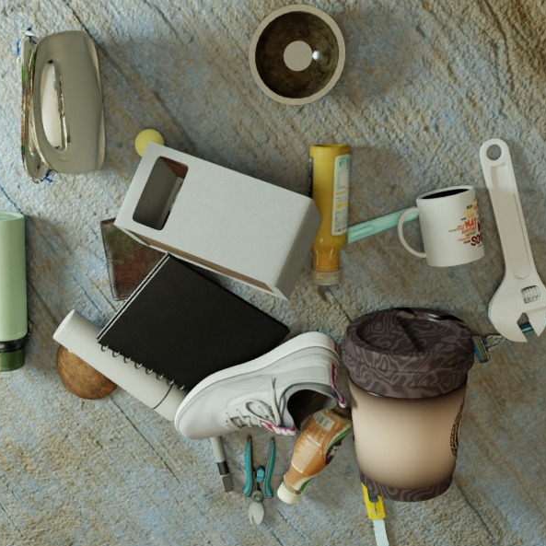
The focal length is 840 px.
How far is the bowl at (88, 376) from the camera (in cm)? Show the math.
Edge pixels: (57, 351), (113, 391)
Actual size ~ 10.5 cm
Size in pixels = sqrt((113 - 57)**2 + (391 - 351)**2) = 69 px
Depth = focal length * actual size / size in pixels = 840 * 10.5 / 69 = 127.8 cm
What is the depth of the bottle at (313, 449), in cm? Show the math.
Edge pixels: (341, 407), (280, 499)
Actual size ~ 16.3 cm
Size in pixels = sqrt((341 - 280)**2 + (499 - 407)**2) = 110 px
Depth = focal length * actual size / size in pixels = 840 * 16.3 / 110 = 124.5 cm
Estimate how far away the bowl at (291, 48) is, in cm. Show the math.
Edge pixels: (297, 4), (297, 105)
Actual size ~ 13.0 cm
Size in pixels = 105 - 4 = 101 px
Depth = focal length * actual size / size in pixels = 840 * 13.0 / 101 = 108.1 cm
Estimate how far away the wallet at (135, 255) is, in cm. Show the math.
Edge pixels: (100, 221), (158, 261)
Actual size ~ 10.0 cm
Size in pixels = sqrt((158 - 100)**2 + (261 - 221)**2) = 70 px
Depth = focal length * actual size / size in pixels = 840 * 10.0 / 70 = 120.0 cm
